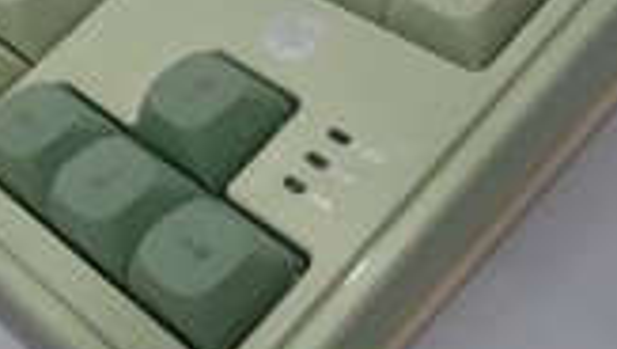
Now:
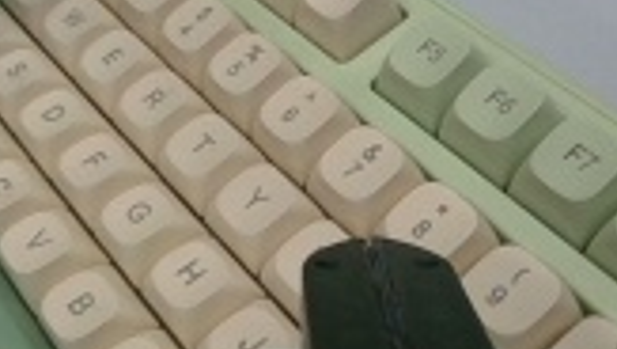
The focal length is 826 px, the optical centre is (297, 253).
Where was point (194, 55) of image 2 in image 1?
out of view
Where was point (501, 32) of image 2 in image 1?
out of view
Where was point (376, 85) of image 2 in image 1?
out of view
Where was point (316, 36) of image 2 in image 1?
out of view
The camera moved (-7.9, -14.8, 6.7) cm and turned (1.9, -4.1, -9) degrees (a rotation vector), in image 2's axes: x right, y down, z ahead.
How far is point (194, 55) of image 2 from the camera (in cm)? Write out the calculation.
Match in image 1: out of view, so can't triangulate
Estimated depth ≈ 18.3 cm
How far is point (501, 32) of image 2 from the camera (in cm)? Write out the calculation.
Match in image 1: out of view, so can't triangulate
Estimated depth ≈ 21.8 cm
